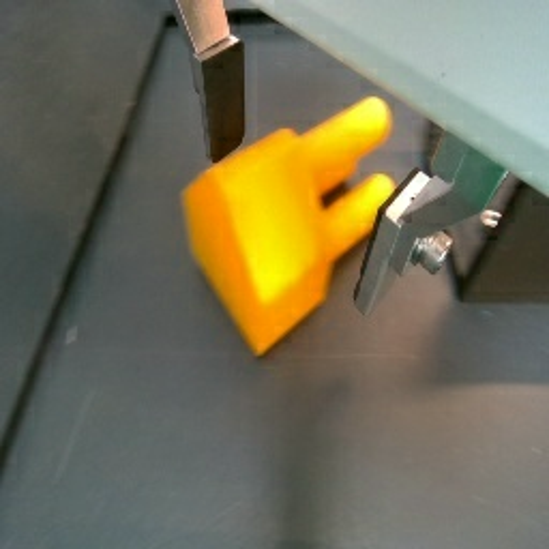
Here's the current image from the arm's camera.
The actual distance between pixel <142, 378> and pixel <284, 331> is close to 70 millimetres.
In camera coordinates, pixel <421, 116> has a depth of 238 millimetres.
Straight-line distance, pixel <393, 67> to pixel <61, 88>: 215 millimetres.
Along the optical axis, pixel <61, 88> lies beyond pixel <393, 67> by 140 millimetres.
Along the camera's viewing axis, pixel <284, 331> is 154 millimetres out.
In the depth comparison of pixel <509, 200> and pixel <142, 378>, the closer one is pixel <509, 200>.
